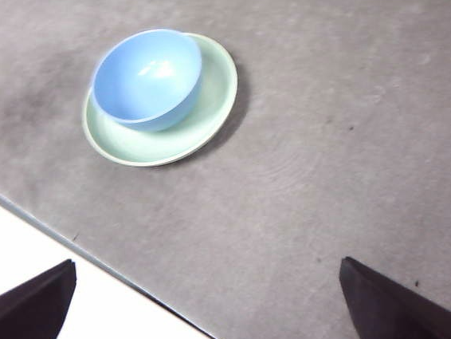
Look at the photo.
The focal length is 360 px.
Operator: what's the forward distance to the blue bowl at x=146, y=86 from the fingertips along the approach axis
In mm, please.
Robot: 378
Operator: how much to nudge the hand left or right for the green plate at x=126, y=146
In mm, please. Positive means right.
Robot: -102
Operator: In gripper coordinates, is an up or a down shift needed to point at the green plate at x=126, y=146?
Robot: down
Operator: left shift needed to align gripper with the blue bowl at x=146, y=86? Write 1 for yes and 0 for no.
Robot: 1
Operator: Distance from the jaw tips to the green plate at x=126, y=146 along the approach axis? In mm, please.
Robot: 332
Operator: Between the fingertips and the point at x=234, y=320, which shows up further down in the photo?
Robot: the point at x=234, y=320
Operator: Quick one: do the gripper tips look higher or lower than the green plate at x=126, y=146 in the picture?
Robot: lower
